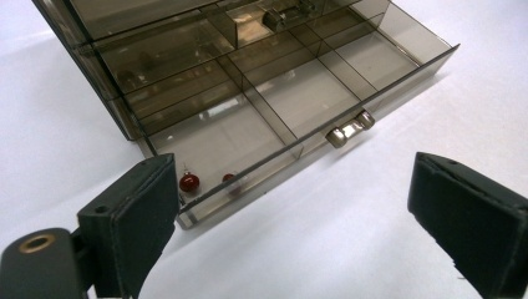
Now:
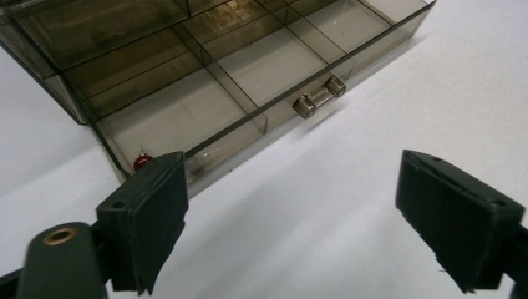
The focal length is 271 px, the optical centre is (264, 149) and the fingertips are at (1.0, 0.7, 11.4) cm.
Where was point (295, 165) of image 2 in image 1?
[325, 191]
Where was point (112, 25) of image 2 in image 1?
[168, 56]
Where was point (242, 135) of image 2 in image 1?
[278, 160]
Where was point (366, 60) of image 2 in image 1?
[392, 94]
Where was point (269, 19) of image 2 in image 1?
[304, 52]
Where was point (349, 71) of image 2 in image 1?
[376, 104]
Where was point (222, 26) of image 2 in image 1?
[262, 56]
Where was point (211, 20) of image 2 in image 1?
[252, 51]
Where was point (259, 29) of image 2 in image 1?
[294, 60]
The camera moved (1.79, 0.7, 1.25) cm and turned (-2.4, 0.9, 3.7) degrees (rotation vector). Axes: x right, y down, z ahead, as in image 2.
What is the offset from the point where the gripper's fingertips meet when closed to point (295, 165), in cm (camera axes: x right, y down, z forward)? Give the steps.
Same point in image 1: (325, 191)
Lens distortion: small
Without the rotation = (325, 191) rotated by (2.4, -0.9, -3.7) degrees = (322, 175)
Shift in x = 322 - 295 = 27 px
Pixels from centre = 322 - 264 = 58 px
Depth = (focal length × move right - pixels from centre × move ahead) / shift = (271 × 1.79 - 58 × 1.25) / 27 = (485.09 - 72.5) / 27 = 412.59 / 27 = 15.3 cm
Right of the camera = (x - centre x) × depth / focal length = (295 - 264) × 15.3 / 271 = 1.8 cm
Down from the camera = (y - centre y) × depth / focal length = (165 - 149) × 15.3 / 271 = 0.9 cm
From the fingertips = (right, down, depth) - fingertips = (1.8, 0.9, 15.3) - (1.0, 0.7, 11.4) = (0.8, 0.2, 3.9) cm
Between the fingers? no
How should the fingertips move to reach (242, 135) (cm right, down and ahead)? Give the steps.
Same point in image 1: (278, 160)
Lens distortion: small
Without the rotation = (278, 160) rotated by (2.4, -0.9, -3.7) degrees = (274, 148)
Shift in x = 274 - 242 = 32 px
Pixels from centre = 274 - 264 = 10 px
Depth = (focal length × move right - pixels from centre × move ahead) / shift = (271 × 1.79 - 10 × 1.25) / 32 = (485.09 - 12.5) / 32 = 472.59 / 32 = 14.8 cm
Right of the camera = (x - centre x) × depth / focal length = (242 - 264) × 14.8 / 271 = -1.2 cm
Down from the camera = (y - centre y) × depth / focal length = (135 - 149) × 14.8 / 271 = -0.8 cm
From the fingertips = (right, down, depth) - fingertips = (-1.2, -0.8, 14.8) - (1.0, 0.7, 11.4) = (-2.2, -1.5, 3.4) cm
Between the fingers? no
